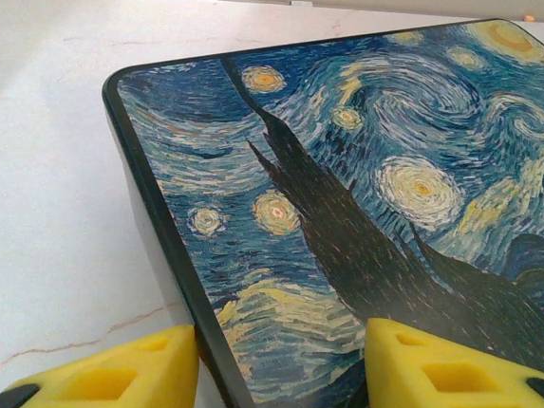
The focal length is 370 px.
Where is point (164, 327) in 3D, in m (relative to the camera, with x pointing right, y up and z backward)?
(-0.049, -0.057, -0.170)

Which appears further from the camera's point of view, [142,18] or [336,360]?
[142,18]

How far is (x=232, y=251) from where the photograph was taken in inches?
4.05

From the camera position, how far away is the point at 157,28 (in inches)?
12.06

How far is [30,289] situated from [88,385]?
12.5 centimetres

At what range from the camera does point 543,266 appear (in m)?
0.121

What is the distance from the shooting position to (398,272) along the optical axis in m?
0.109

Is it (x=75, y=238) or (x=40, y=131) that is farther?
(x=40, y=131)

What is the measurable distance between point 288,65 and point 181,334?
0.114m

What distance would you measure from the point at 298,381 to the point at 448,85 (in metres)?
0.146

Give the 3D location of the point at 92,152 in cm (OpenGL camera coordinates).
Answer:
(-10.7, 3.1, -22.2)

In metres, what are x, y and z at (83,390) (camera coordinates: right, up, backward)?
(-0.035, -0.034, -0.069)

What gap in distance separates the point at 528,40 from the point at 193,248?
0.226 metres

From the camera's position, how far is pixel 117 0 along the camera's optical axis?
0.320 metres

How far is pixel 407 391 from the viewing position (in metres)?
0.063

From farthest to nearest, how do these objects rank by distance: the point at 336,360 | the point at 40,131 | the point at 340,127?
the point at 40,131
the point at 340,127
the point at 336,360

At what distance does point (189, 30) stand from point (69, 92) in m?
0.117

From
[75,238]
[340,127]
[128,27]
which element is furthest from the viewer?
[128,27]

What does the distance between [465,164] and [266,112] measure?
0.258 feet

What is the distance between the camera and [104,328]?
166 mm

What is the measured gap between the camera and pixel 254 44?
319mm

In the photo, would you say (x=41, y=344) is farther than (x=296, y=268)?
Yes

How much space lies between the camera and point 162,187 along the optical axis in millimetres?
110
